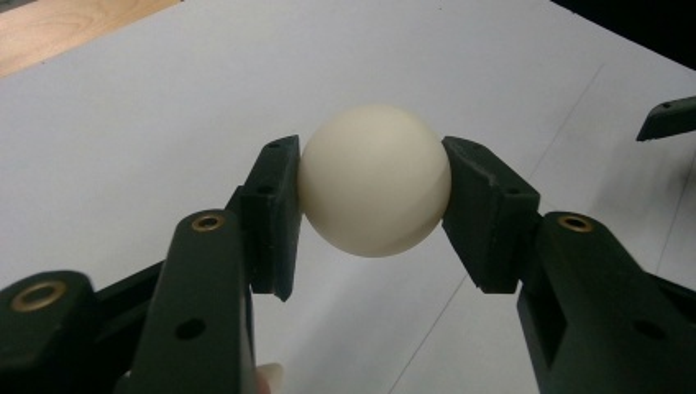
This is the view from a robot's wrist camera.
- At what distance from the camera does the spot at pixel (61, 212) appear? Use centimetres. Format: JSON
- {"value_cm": 19}
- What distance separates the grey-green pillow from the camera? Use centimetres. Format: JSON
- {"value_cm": null}
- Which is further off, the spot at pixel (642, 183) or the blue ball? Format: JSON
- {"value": null}
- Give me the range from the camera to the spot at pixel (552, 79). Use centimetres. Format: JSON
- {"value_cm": 31}
